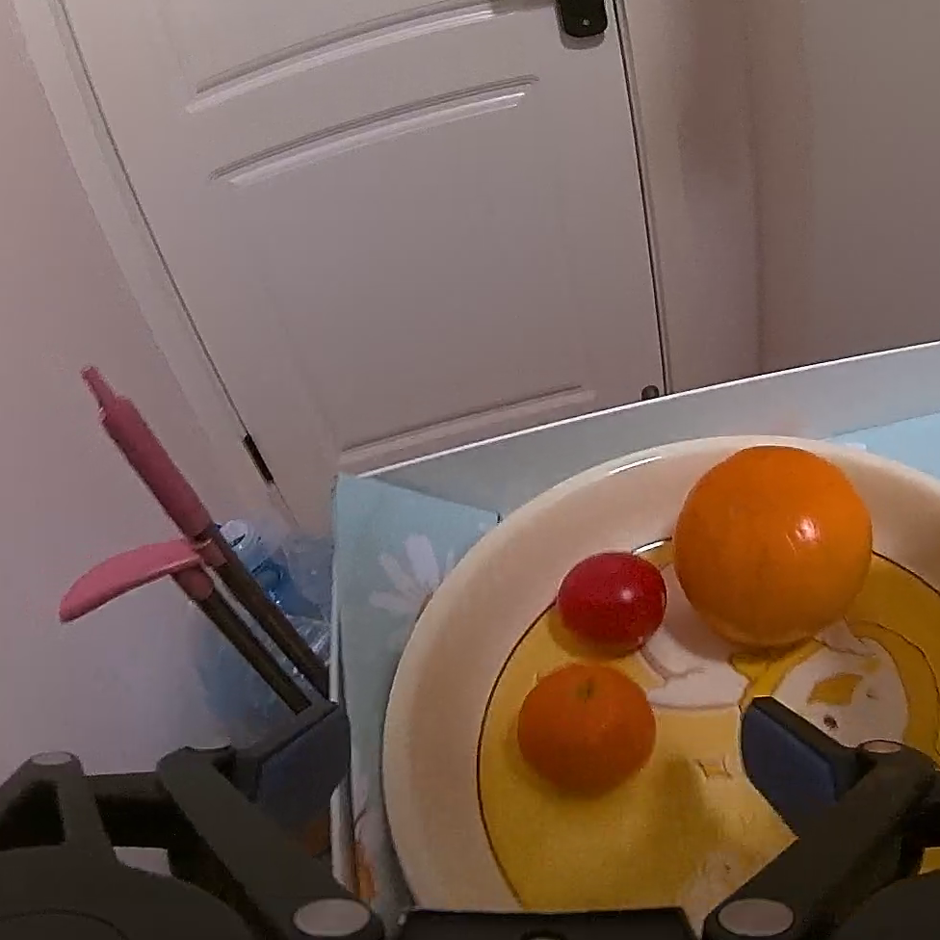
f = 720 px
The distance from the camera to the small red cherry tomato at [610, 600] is 8.4in.
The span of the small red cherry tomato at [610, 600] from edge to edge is 1.3in.
